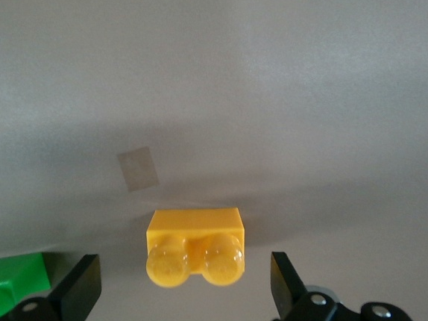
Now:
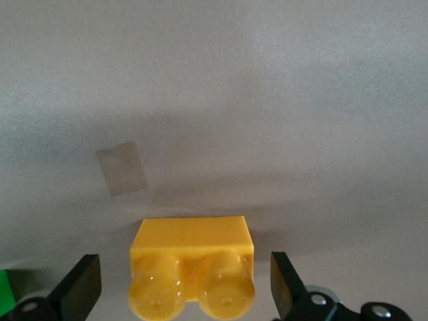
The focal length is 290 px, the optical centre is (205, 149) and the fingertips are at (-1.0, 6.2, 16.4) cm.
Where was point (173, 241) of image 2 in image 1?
[180, 226]
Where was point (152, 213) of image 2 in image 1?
[162, 205]
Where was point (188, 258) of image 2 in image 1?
[192, 238]
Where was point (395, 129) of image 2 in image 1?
[360, 137]
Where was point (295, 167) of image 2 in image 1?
[279, 167]
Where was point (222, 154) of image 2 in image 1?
[220, 157]
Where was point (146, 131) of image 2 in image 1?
[158, 138]
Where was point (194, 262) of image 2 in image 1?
[197, 241]
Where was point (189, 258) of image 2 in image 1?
[193, 238]
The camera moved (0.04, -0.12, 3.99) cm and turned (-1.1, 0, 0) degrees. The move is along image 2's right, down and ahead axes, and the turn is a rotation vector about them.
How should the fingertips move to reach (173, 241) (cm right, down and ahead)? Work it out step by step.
In image 1: (180, 226)
Lens distortion: small
Corrected for the turn = (180, 226) rotated by (1.1, 0, 0) degrees = (180, 220)
Parallax in y = 220 − 241 = -21 px
Pixels from centre = 220 − 149 = 71 px
Depth = (focal length × move down − pixels from centre × move ahead) / parallax = (290 × (-0.12) − 71 × 3.99) / (-21) = (-34.8 − 283.29) / (-21) = -318.09 / (-21) = 15.1 cm
Right of the camera = (x − centre x) × depth / focal length = (173 − 205) × 15.1 / 290 = -1.7 cm
Down from the camera = (y − centre y) × depth / focal length = (241 − 149) × 15.1 / 290 = 4.8 cm
From the fingertips = (right, down, depth) − fingertips = (-1.7, 4.8, 15.1) − (-1.0, 6.2, 16.4) = (-0.7, -1.4, -1.3) cm
Between the fingers? maybe
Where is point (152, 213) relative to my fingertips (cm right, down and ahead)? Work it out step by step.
In image 1: (162, 205)
Lens distortion: small
Corrected for the turn = (162, 205) rotated by (1.1, 0, 0) degrees = (162, 199)
Parallax in y = 199 − 213 = -14 px
Pixels from centre = 199 − 149 = 50 px
Depth = (focal length × move down − pixels from centre × move ahead) / parallax = (290 × (-0.12) − 50 × 3.99) / (-14) = (-34.8 − 199.5) / (-14) = -234.3 / (-14) = 16.7 cm
Right of the camera = (x − centre x) × depth / focal length = (152 − 205) × 16.7 / 290 = -3.1 cm
Down from the camera = (y − centre y) × depth / focal length = (213 − 149) × 16.7 / 290 = 3.7 cm
From the fingertips = (right, down, depth) − fingertips = (-3.1, 3.7, 16.7) − (-1.0, 6.2, 16.4) = (-2.1, -2.5, 0.3) cm
Between the fingers? no
